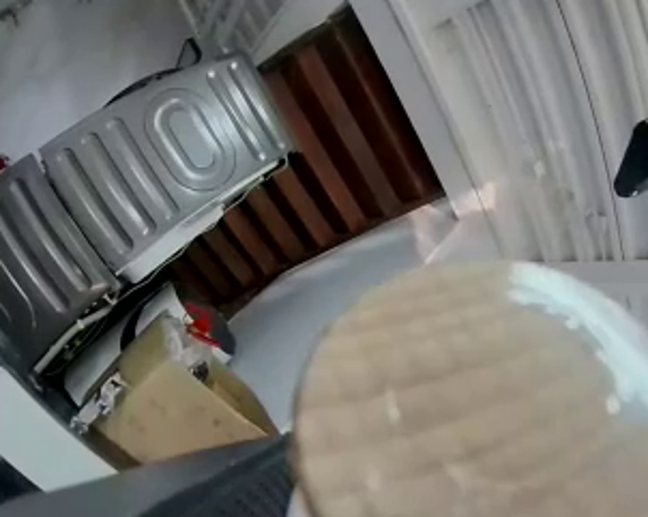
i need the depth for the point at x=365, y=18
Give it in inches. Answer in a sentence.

From the viewpoint of this photo, the point at x=365, y=18 is 58.2 in away.

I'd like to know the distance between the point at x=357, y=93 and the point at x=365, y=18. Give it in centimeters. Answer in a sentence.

Measured in 3D, the distance from the point at x=357, y=93 to the point at x=365, y=18 is 45.1 cm.

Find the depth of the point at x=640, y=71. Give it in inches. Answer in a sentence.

The z-distance from the camera to the point at x=640, y=71 is 31.8 in.

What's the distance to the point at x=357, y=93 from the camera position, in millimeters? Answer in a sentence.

The point at x=357, y=93 sits 1861 mm from the camera.

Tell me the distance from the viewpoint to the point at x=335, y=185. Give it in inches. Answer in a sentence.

The point at x=335, y=185 appears at a camera distance of 87.0 in.

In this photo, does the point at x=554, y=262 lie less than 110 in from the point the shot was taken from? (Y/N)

Y.

